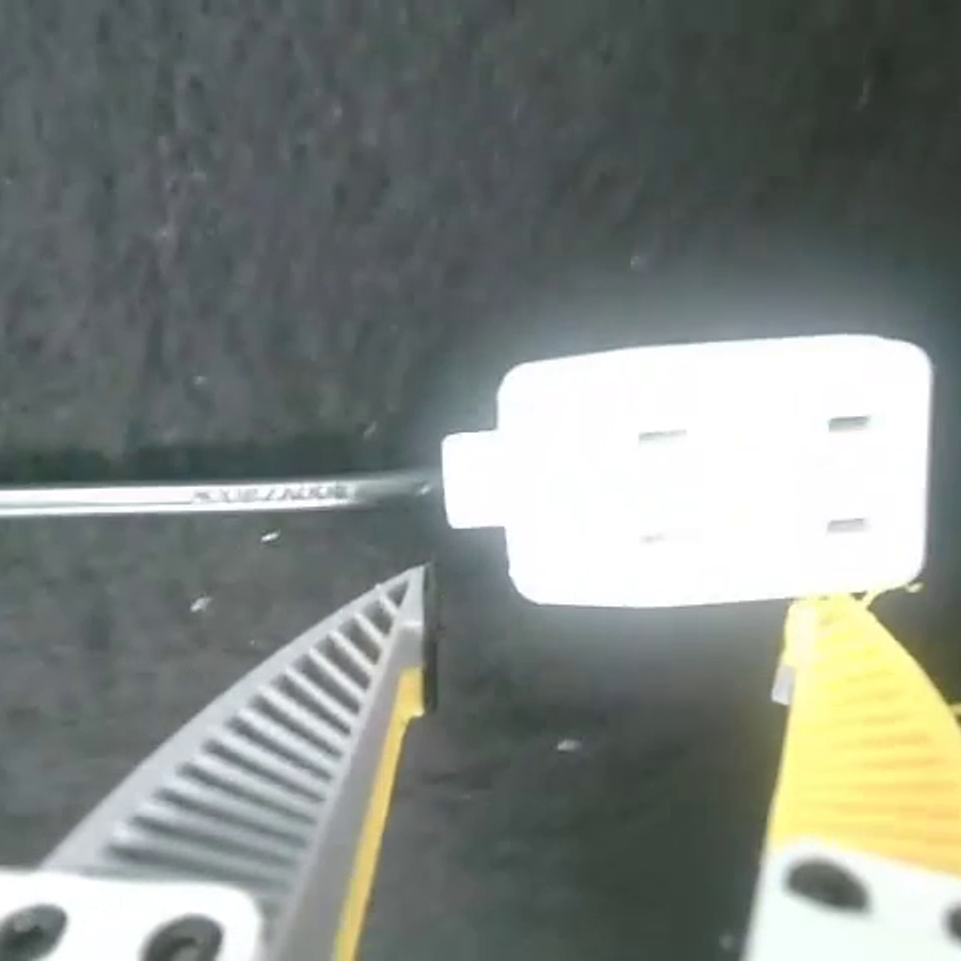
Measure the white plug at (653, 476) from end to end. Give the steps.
Real span ≈ 6.3 cm
Edges: (445, 491), (927, 458)
Span in the image = √((927 − 445)² + (491 − 458)²) = 483 px
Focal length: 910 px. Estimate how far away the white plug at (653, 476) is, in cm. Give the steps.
Distance from the camera = focal length × real span ÷ span in the image = 910 × 6.3 ÷ 483 = 11.9 cm
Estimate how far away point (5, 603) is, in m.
0.14
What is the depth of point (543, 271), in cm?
12.6
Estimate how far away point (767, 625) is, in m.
0.14
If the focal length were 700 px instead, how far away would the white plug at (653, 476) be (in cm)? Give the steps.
Distance from the camera = focal length × real span ÷ span in the image = 700 × 6.3 ÷ 483 = 9.1 cm
